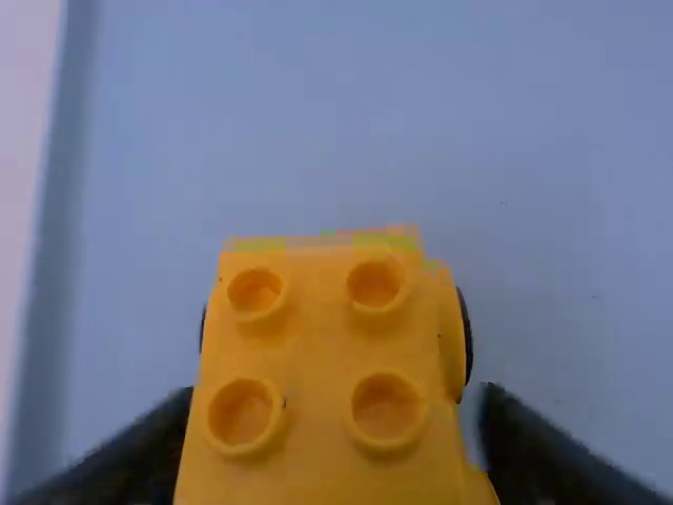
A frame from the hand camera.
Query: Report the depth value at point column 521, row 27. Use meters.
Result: 0.168 meters
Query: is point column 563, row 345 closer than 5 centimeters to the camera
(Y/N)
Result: N
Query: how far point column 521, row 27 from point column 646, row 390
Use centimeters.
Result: 14.3 centimeters
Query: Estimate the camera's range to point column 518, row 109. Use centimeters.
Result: 15.6 centimeters
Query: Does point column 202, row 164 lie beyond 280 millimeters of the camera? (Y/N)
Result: N
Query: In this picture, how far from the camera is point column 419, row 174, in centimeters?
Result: 14.7 centimeters
